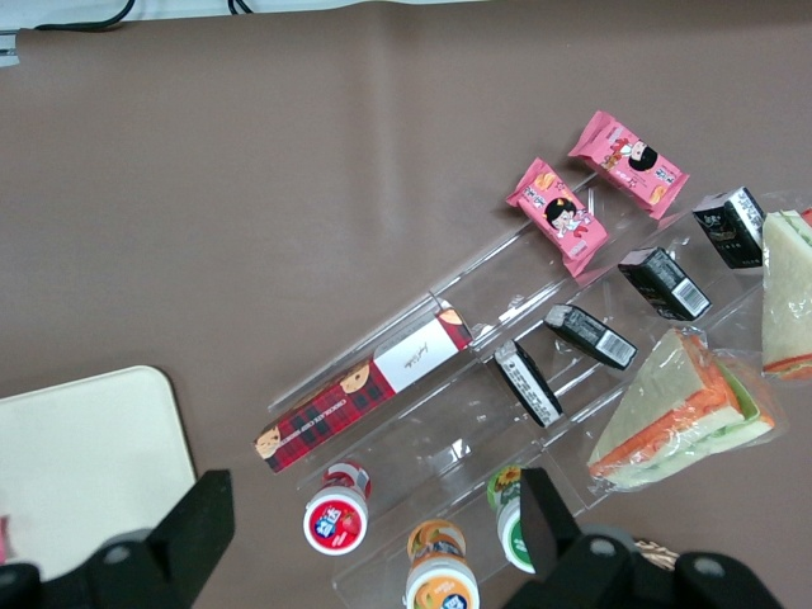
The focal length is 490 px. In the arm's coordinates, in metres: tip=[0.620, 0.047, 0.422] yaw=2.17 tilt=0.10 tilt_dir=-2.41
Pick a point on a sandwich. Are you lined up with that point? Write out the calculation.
Sandwich: at (788, 234)
Where the gripper would land: (408, 352)
Gap right in the picture ≈ 0.323 m
Gap up in the picture ≈ 0.099 m
Picture right, in the arm's axes = (cos(yaw), sin(yaw)) = (cos(2.17), sin(2.17)) = (-0.564, 0.826)
Picture up, in the arm's axes = (-sin(yaw), cos(yaw)) = (-0.826, -0.564)
Move = gap right × picture right + gap up × picture up = 0.323 × (-0.564, 0.826) + 0.099 × (-0.826, -0.564) = (-0.264, 0.211) m
Goal = tip + move = (0.620, 0.047) + (-0.264, 0.211) = (0.356, 0.258) m
Length of the move = √((-0.264)² + 0.211²) = 0.338 m
Lined up (within 0.02 m)? 0.338 ≥ 0.02, so no
